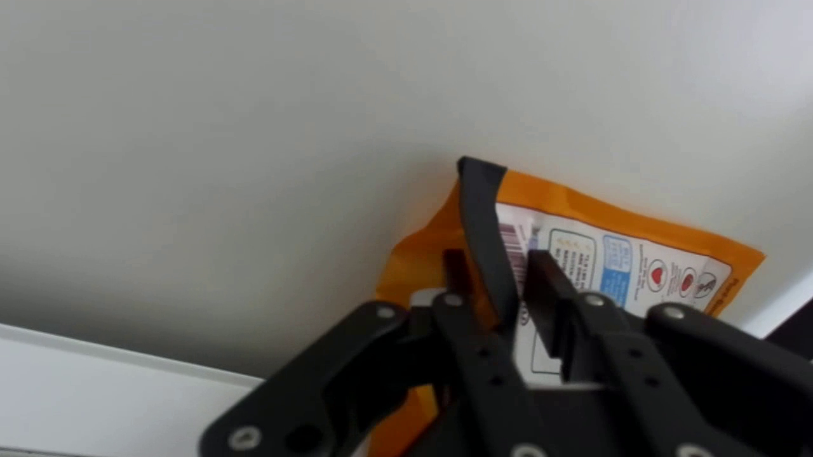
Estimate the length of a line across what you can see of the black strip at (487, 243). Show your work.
Actual span: about 5.3 cm
Edges: (480, 160), (494, 313)
Apparent span = sqrt((494 - 480)^2 + (313 - 160)^2) = 154 px
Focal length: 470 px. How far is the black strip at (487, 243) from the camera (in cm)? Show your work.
Depth = focal length * actual span / apparent span = 470 * 5.3 / 154 = 16.2 cm
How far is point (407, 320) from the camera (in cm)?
11.9
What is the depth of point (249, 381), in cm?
17.7
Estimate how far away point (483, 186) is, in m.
0.16
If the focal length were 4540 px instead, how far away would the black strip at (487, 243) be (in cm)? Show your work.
Depth = focal length * actual span / apparent span = 4540 * 5.3 / 154 = 156.2 cm
